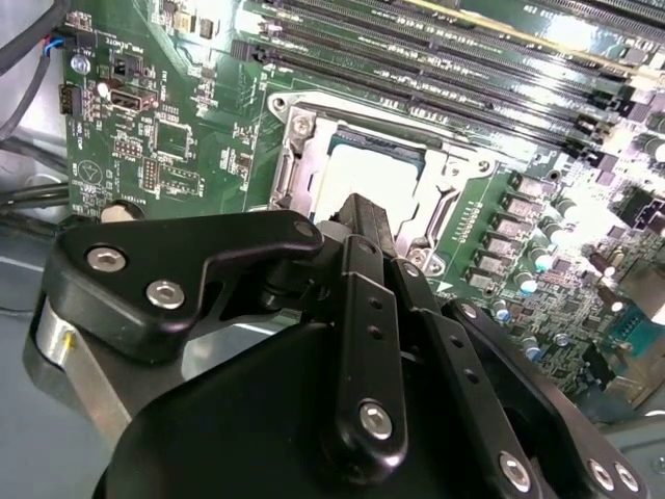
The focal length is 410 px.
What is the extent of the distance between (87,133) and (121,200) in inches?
1.36

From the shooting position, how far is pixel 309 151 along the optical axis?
7.14 inches

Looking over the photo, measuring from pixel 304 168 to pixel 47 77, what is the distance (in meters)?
0.134

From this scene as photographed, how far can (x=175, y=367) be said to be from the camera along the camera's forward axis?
7.5 centimetres

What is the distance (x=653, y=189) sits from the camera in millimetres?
183

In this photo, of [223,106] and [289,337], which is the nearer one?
[289,337]

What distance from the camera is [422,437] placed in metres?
0.075

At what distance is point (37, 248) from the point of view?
23.8cm

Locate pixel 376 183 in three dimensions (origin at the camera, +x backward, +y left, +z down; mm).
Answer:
(-185, -20, -28)

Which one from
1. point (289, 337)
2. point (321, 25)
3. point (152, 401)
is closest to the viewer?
point (152, 401)

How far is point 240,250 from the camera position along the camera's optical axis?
95 millimetres

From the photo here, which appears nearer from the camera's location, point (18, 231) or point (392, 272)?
point (392, 272)

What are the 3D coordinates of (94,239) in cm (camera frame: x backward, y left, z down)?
(-7.6, 4.4, -0.1)

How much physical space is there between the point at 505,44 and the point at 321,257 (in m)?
0.116

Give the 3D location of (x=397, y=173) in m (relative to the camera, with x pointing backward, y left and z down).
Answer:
(-0.182, -0.029, -0.032)

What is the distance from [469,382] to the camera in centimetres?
8.3

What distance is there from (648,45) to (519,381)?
0.471ft

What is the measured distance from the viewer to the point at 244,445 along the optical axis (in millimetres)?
60

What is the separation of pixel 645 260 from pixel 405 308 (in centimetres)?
16.0

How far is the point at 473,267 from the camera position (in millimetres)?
209

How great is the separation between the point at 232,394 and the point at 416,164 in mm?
140

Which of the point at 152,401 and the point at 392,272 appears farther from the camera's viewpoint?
the point at 392,272

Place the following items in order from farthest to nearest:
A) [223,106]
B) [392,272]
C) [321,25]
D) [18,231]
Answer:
[18,231], [223,106], [321,25], [392,272]
